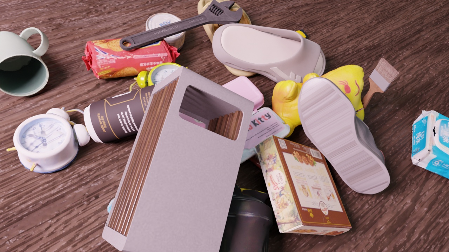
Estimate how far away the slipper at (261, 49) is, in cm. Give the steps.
Edge pixels: (212, 46), (326, 61)
True size across the view ≈ 23.3 cm
Size in pixels = √((326 − 212)² + (61 − 46)²) = 115 px
Focal length ≈ 320 px
Depth = focal length × true size ÷ size in pixels = 320 × 23.3 ÷ 115 = 64.8 cm
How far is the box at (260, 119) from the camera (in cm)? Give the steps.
Edge pixels: (234, 79), (283, 137)
True size across the view ≈ 13.6 cm
Size in pixels = √((283 − 234)² + (137 − 79)²) = 76 px
Depth = focal length × true size ÷ size in pixels = 320 × 13.6 ÷ 76 = 57.3 cm
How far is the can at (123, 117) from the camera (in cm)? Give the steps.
Edge pixels: (83, 116), (150, 97)
True size across the view ≈ 11.5 cm
Size in pixels = √((150 − 83)² + (116 − 97)²) = 70 px
Depth = focal length × true size ÷ size in pixels = 320 × 11.5 ÷ 70 = 52.6 cm
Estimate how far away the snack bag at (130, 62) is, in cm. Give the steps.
Edge pixels: (82, 59), (179, 54)
True size across the view ≈ 18.9 cm
Size in pixels = √((179 − 82)² + (59 − 54)²) = 97 px
Depth = focal length × true size ÷ size in pixels = 320 × 18.9 ÷ 97 = 62.4 cm
